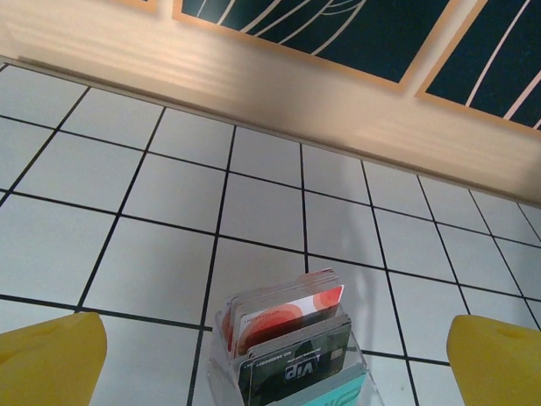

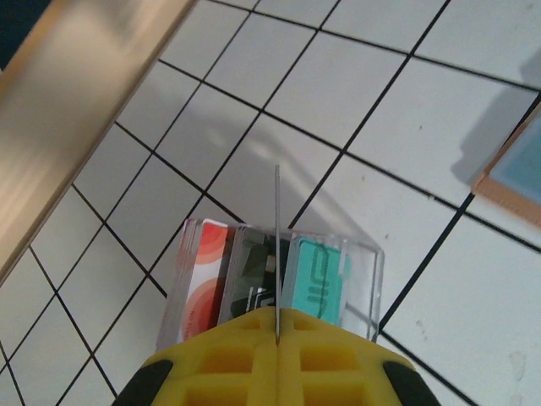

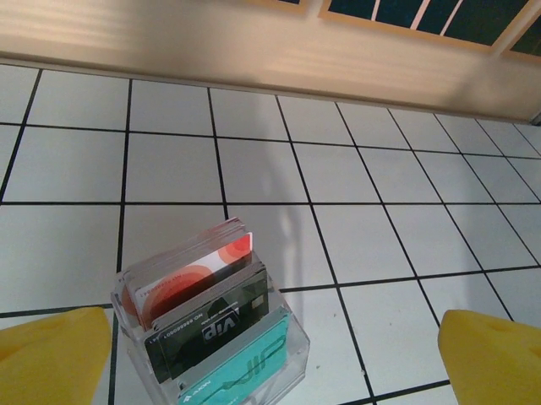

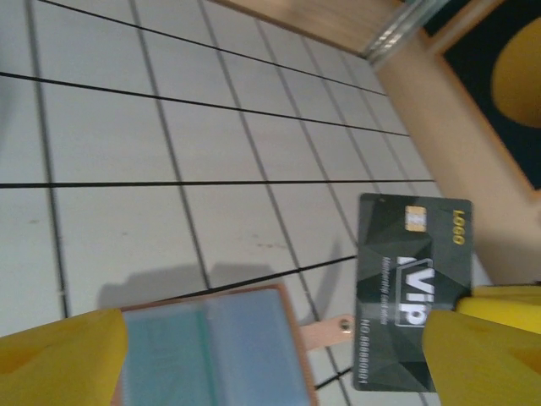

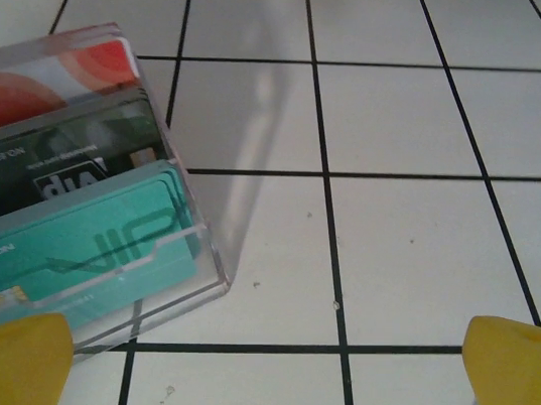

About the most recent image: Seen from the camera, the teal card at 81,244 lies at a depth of 0.165 metres.
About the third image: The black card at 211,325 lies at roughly 0.226 metres from the camera.
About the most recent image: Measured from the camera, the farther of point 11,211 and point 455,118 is point 455,118.
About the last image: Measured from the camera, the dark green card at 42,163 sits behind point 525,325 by 0.080 metres.
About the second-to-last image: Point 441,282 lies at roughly 0.146 metres from the camera.
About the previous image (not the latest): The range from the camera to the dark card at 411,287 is 0.145 metres.
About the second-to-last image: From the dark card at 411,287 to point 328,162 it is 0.317 metres.
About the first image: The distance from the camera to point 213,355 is 0.251 metres.
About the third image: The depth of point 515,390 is 0.067 metres.
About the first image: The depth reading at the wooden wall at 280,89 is 0.499 metres.
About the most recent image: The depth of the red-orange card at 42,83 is 0.168 metres.
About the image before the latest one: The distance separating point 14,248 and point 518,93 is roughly 0.711 metres.
